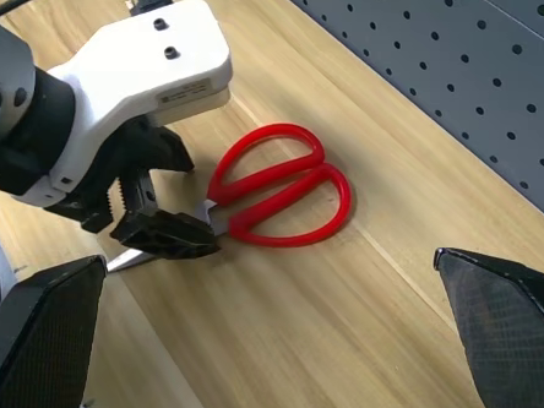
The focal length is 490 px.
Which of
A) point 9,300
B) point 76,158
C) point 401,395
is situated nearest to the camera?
point 9,300

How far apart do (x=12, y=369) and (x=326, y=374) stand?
9.15 inches

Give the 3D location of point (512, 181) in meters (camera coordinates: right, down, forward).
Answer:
(0.164, -0.015, 0.345)

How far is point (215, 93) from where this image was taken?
0.729 ft

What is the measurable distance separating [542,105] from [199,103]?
20.2cm

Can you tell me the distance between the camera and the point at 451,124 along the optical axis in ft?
1.19

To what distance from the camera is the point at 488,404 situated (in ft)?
0.29

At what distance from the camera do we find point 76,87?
20.6 cm

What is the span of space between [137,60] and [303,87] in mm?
191

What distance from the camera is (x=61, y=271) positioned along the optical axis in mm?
85

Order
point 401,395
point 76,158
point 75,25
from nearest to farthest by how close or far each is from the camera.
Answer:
point 76,158 → point 401,395 → point 75,25

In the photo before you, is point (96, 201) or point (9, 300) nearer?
point (9, 300)

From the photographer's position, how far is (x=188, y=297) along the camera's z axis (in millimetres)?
291

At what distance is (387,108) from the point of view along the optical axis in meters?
0.37

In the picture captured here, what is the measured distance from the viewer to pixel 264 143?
0.35 metres

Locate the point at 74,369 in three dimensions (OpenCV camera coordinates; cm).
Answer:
(-3.5, 2.9, 8.0)

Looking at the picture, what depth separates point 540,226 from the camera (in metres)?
0.32

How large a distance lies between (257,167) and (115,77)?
0.15m

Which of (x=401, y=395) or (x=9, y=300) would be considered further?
(x=401, y=395)

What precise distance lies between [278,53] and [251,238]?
170 millimetres

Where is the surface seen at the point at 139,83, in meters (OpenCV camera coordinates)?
(-0.056, -0.051, 0.202)

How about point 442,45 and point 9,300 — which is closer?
point 9,300

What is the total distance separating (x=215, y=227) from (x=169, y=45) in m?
0.13
